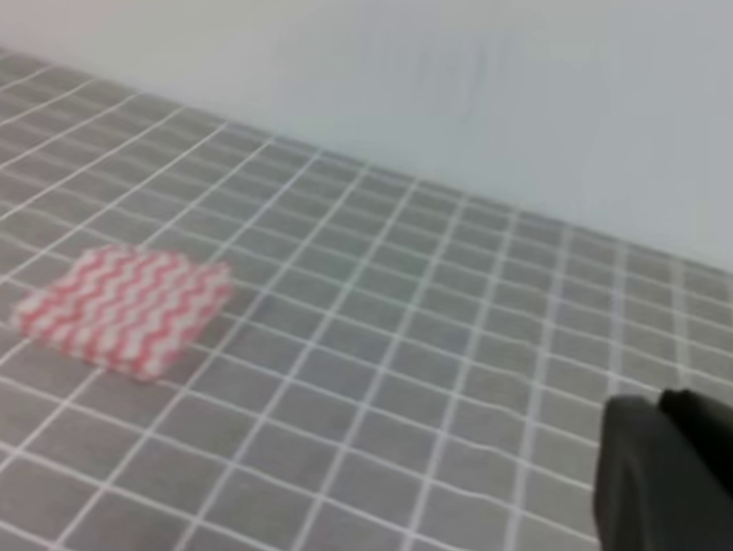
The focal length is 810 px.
Measured from the camera, the spot at pixel (486, 189) is 67.3 cm away.
Of the spot at pixel (218, 5) and the spot at pixel (190, 431), the camera is farther from the spot at pixel (218, 5).
The distance from the camera to the spot at pixel (212, 147) minus the distance to the spot at pixel (269, 449) comes out to 26.4 cm.
In the comparison between the spot at pixel (217, 48) and the spot at pixel (190, 433), the closer to the camera is the spot at pixel (190, 433).
The segment joining the spot at pixel (190, 431) and the spot at pixel (218, 5) has a length of 40.9 cm.
The estimated distance from the spot at pixel (212, 147) to the spot at pixel (190, 433) is 32.5 cm.
